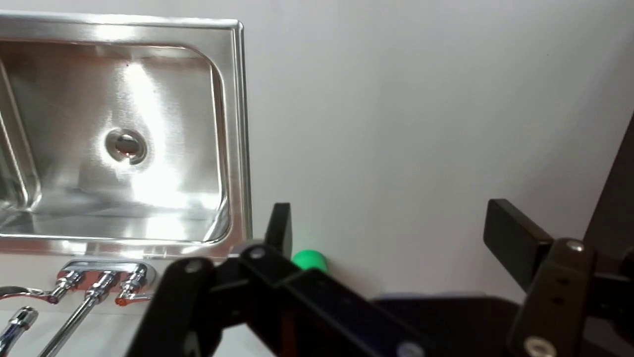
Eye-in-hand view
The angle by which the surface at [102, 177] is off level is 4°.
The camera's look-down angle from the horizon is 65°.
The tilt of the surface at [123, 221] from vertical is 14°.
